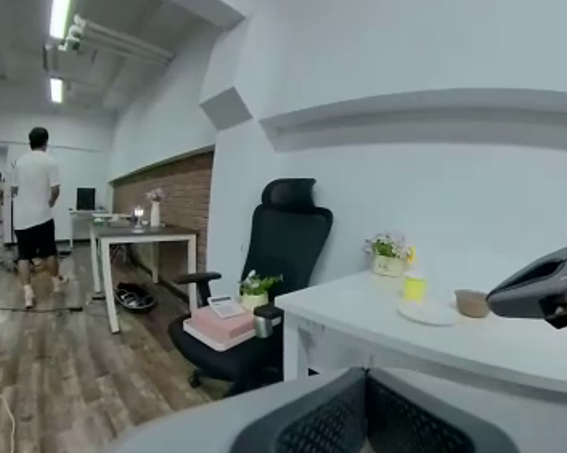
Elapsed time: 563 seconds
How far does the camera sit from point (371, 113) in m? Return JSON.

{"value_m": 1.059}

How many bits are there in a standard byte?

Eight bits

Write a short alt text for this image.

Robot camera view of a white table and a loaded black office chair, with a person in the background.

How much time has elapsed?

The elapsed time is 563 seconds.

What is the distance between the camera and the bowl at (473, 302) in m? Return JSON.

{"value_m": 0.438}

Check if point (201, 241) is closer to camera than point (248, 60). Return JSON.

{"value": false}

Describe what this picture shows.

A room with a wood-look floor has a white table holding a plate, a bowl, a yellow cup and a flower pot, beside a black office chair with a pink box and other items on its seat, while a person in a white shirt and black shorts stands in the background.

